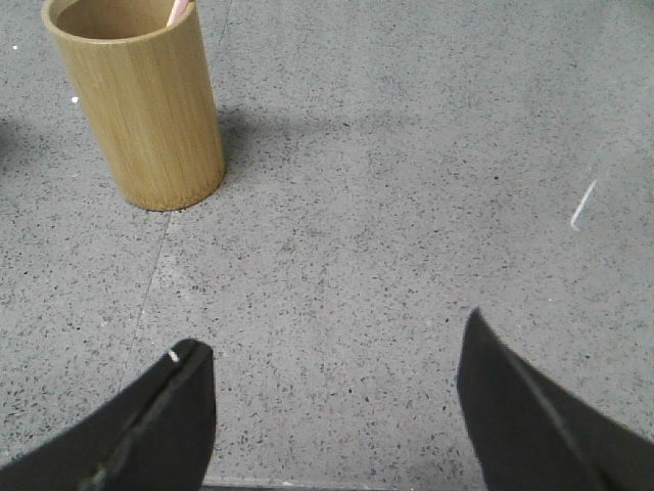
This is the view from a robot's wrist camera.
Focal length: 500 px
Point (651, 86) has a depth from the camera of 45.1 cm.
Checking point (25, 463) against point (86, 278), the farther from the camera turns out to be point (86, 278).
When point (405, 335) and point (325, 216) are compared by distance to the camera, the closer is point (405, 335).
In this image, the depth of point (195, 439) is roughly 10.3 cm.
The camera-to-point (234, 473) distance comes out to 25.3 cm.
